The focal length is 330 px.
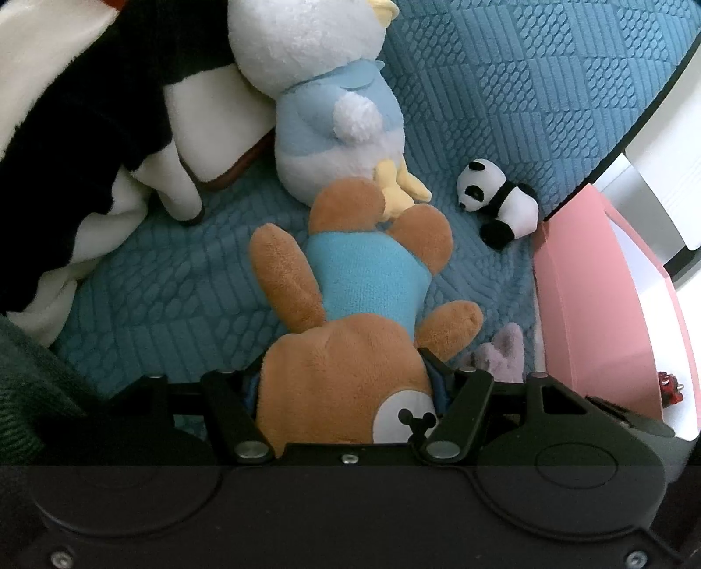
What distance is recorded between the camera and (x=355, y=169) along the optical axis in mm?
229

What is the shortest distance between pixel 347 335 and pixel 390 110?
185 millimetres

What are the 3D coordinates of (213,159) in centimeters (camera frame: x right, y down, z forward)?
(-9.8, -8.9, 20.5)

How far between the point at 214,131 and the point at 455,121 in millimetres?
276

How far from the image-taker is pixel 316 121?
20.4 centimetres

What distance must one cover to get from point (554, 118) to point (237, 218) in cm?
35.8

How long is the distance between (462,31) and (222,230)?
318mm

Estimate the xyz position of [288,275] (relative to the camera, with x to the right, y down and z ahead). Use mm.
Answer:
(-26, -4, 131)

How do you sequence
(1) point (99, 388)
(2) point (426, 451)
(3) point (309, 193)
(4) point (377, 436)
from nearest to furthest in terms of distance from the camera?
(2) point (426, 451) → (4) point (377, 436) → (1) point (99, 388) → (3) point (309, 193)

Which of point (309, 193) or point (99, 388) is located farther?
point (309, 193)

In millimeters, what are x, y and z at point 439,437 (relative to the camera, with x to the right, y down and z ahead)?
(20, 34, 67)

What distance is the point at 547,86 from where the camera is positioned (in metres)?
0.268

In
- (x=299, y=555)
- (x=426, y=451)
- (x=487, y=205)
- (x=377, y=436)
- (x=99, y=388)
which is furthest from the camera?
(x=487, y=205)

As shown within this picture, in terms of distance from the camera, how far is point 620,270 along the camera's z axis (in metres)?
0.254

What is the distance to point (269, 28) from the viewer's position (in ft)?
0.519

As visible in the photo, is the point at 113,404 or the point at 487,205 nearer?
the point at 113,404

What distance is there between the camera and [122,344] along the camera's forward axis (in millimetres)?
170

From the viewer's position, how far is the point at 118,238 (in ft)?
0.606

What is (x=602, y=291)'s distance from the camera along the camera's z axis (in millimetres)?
270

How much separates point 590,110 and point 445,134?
0.188 meters

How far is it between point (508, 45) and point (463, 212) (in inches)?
8.30

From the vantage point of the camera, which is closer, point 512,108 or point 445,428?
point 445,428

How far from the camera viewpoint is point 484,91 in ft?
1.000
